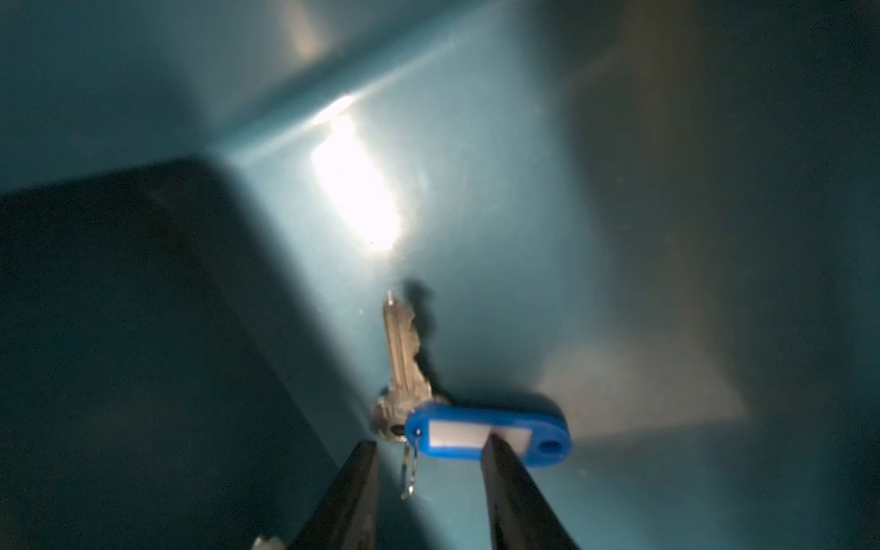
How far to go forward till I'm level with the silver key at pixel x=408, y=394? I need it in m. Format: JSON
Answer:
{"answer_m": 0.007}
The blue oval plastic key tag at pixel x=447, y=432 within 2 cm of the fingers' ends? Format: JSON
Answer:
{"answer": true}
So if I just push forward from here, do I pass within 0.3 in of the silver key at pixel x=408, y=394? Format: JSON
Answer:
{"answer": false}
